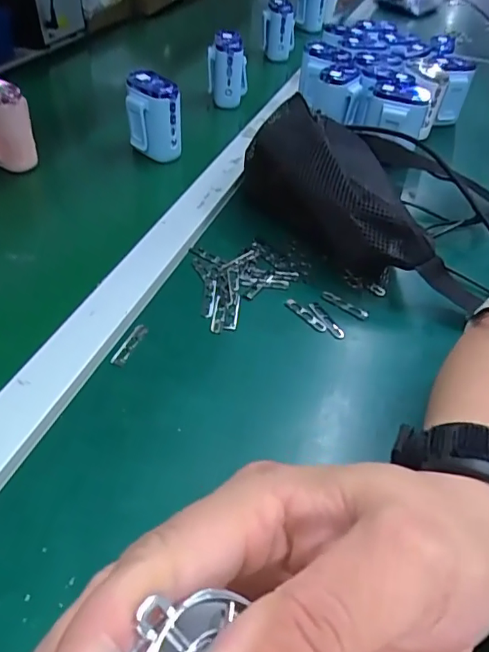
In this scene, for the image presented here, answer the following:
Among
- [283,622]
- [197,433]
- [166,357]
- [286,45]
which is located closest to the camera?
[283,622]

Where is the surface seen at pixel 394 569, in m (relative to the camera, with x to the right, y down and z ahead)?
(0.033, 0.053, 0.111)

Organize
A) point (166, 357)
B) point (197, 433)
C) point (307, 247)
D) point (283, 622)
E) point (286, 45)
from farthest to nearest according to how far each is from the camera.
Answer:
point (286, 45), point (307, 247), point (166, 357), point (197, 433), point (283, 622)

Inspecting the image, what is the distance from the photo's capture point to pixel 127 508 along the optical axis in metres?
0.29

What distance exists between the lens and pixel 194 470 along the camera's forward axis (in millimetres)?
316

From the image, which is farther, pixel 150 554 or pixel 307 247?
pixel 307 247

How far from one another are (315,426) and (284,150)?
26.5 cm

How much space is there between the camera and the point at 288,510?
13.7 centimetres

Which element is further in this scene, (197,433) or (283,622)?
(197,433)

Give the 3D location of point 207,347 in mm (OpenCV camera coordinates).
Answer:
(-29, 17, 393)

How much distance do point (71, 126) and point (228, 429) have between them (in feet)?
2.50

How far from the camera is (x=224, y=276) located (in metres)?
0.45

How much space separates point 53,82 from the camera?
2.821 ft

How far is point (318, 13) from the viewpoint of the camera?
1.06 m

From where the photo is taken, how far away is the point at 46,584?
0.859ft

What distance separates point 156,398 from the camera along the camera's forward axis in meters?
0.35

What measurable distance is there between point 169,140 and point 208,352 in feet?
1.01

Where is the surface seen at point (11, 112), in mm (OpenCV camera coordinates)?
(-239, -219, 518)

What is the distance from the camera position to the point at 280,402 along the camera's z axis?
35.5cm

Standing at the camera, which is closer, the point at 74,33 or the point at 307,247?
the point at 307,247

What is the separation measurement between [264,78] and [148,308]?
711 mm

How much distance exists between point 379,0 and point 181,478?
1.29 meters

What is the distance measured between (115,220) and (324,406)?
1.396 ft
